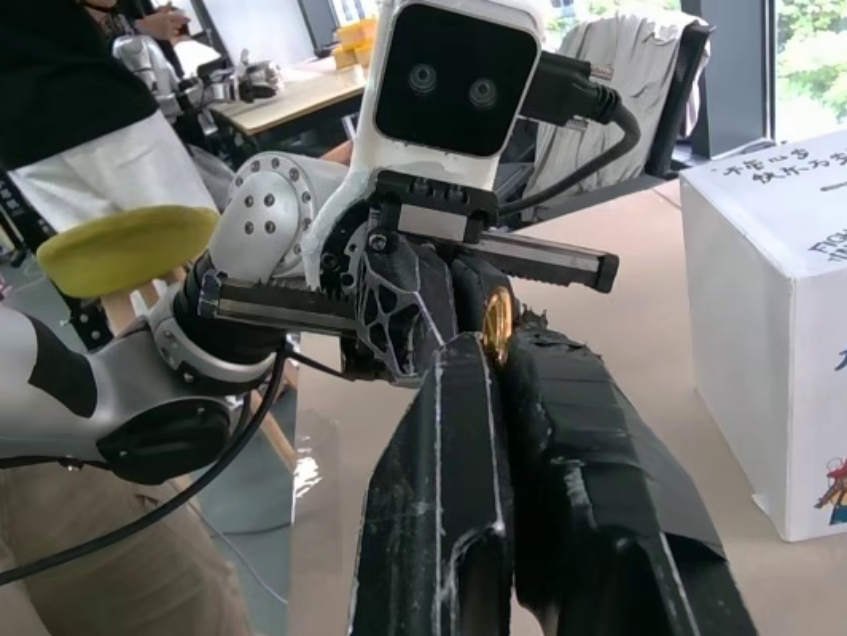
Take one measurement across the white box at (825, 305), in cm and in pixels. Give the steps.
Real span ≈ 20.6 cm
Endpoints: (813, 140), (842, 531)
Apparent span = √((842 − 813)² + (531 − 140)²) = 392 px
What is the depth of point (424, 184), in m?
0.19
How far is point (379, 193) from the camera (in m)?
0.19
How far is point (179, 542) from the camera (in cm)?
70.0
